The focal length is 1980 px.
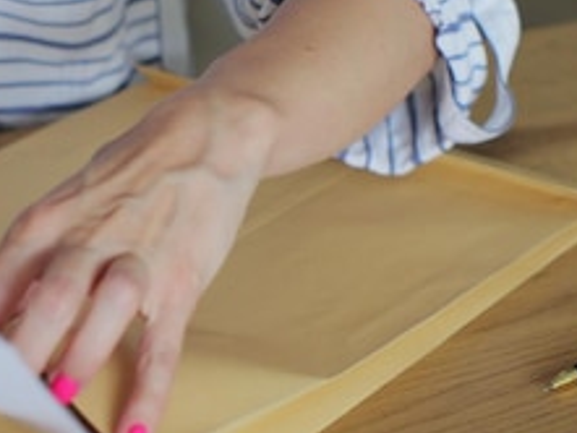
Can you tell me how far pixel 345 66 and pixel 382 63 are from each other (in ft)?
0.11

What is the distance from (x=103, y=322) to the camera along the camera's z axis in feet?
2.93

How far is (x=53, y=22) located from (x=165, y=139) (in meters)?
0.44

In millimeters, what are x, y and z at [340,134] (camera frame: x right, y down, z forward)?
(29, -47, 1135)

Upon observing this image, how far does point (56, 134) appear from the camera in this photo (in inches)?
48.9

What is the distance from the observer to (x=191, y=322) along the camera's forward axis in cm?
101

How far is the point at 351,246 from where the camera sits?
1.11 metres

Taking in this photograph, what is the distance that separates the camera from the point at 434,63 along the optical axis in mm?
1221

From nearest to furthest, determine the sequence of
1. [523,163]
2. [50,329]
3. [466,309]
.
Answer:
[50,329] < [466,309] < [523,163]

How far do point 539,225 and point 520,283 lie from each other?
0.06 m

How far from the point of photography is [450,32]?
1213 millimetres

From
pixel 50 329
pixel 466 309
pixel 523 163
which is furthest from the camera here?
pixel 523 163

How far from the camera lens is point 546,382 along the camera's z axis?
3.28 feet

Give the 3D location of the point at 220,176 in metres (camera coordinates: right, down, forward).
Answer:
(-0.03, -0.02, 1.01)

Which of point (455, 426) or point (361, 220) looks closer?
point (455, 426)

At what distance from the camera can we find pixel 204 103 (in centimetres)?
104

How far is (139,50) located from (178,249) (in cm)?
54

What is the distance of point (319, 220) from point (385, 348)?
16 cm

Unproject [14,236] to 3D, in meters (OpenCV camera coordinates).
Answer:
(-0.13, 0.01, 0.92)

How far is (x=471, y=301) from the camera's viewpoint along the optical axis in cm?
106

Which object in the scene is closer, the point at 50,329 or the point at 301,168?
the point at 50,329

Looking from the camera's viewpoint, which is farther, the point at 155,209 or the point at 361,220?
the point at 361,220

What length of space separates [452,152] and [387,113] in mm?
69
